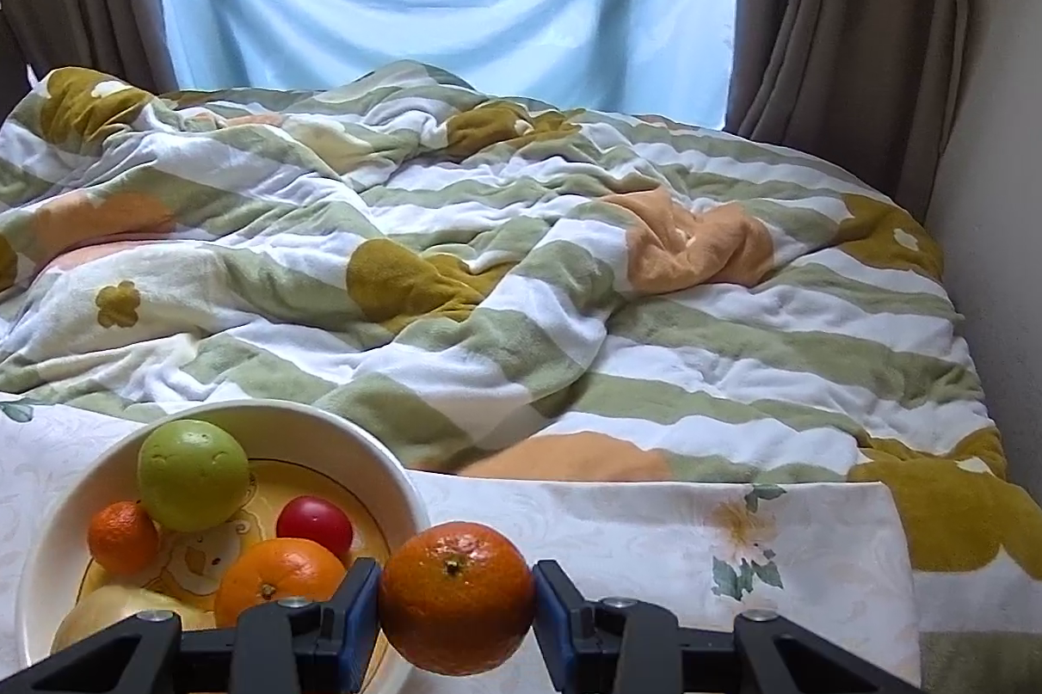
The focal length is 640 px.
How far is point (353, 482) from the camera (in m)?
0.30
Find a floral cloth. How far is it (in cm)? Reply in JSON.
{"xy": [659, 548], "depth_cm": 29.1}
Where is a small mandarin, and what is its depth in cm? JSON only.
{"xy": [123, 537], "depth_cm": 26.6}
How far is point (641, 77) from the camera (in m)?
1.19
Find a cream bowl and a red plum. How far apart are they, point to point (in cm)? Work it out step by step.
Cream bowl: at (48, 548), depth: about 26.4 cm
Red plum: at (315, 524), depth: about 27.1 cm
Gap across the image: about 13.8 cm
Depth gap = 27.1 - 26.4 = 0.7 cm
Straight-line distance = sqrt(gap across the image^2 + depth gap^2) = sqrt(13.8^2 + 0.7^2) = 13.8 cm
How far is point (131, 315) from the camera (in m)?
0.69
